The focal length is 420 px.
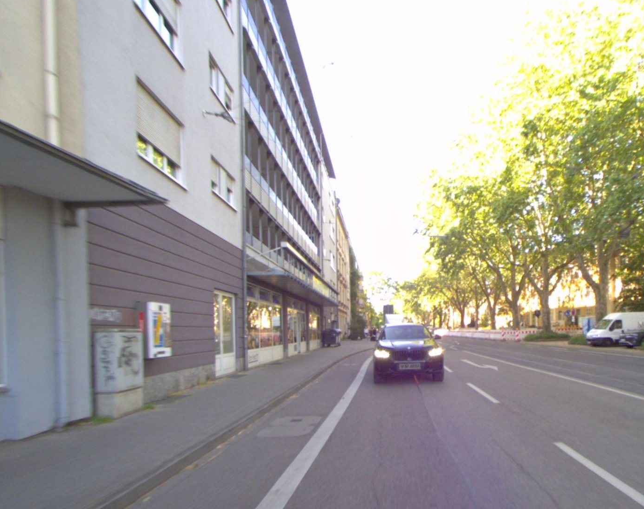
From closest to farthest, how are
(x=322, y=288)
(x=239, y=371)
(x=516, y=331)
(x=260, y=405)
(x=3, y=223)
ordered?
(x=3, y=223) < (x=260, y=405) < (x=239, y=371) < (x=322, y=288) < (x=516, y=331)

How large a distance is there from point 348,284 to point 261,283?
41.5 m

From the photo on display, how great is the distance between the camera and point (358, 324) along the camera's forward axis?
52335 millimetres

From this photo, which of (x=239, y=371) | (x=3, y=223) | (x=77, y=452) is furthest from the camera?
(x=239, y=371)

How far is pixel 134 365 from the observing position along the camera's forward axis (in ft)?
25.1

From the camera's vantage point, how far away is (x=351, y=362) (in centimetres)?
2025

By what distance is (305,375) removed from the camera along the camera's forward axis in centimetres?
1399

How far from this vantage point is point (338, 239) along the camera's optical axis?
156 ft

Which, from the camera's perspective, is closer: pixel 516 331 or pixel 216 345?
pixel 216 345

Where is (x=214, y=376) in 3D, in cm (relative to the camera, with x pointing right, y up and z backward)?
(-275, -327, -1172)

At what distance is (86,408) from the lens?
22.7 feet

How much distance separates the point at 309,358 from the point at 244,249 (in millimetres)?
8629

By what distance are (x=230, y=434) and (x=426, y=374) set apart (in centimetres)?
552

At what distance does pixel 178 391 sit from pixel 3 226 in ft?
15.9

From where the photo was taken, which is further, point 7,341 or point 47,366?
point 47,366

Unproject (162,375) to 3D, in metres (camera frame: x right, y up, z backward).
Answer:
(-3.12, -2.51, -9.16)

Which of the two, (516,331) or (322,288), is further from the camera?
(516,331)

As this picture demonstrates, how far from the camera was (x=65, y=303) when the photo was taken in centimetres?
678

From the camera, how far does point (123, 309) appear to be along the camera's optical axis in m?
8.18

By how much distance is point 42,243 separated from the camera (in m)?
6.59

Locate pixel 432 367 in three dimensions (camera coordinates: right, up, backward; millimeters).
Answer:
(3024, -3017, -10890)

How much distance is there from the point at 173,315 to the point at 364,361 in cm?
1250

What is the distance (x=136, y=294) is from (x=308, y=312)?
60.8ft
